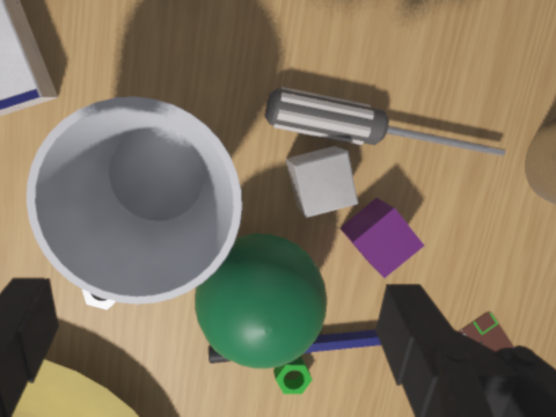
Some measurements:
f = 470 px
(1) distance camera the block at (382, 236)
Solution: It's 24.8 centimetres away.
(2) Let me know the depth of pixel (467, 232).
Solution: Approximately 28.4 centimetres.
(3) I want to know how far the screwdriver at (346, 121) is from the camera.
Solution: 23.9 centimetres, roughly.
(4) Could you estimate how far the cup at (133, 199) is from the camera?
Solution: Approximately 24.8 centimetres.
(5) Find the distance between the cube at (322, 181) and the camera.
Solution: About 23.6 centimetres from the camera.
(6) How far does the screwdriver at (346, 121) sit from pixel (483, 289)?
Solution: 13.9 centimetres or so.
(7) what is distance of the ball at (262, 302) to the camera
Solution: Roughly 20.6 centimetres.
